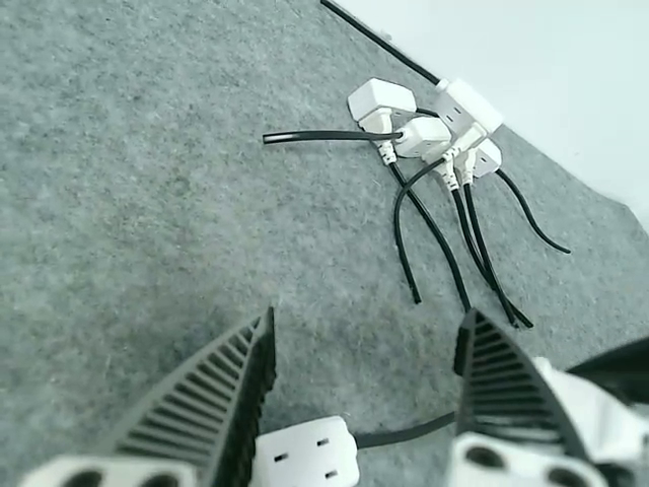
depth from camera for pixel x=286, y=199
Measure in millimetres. approx. 264 mm
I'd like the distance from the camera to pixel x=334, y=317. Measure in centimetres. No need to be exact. approx. 24 cm
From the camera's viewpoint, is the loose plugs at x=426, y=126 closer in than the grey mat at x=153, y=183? no
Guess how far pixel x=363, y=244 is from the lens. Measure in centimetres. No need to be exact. approx. 29 cm
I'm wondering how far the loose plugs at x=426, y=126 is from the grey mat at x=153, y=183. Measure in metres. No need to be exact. approx. 0.22 m
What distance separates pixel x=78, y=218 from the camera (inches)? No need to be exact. approx. 7 in
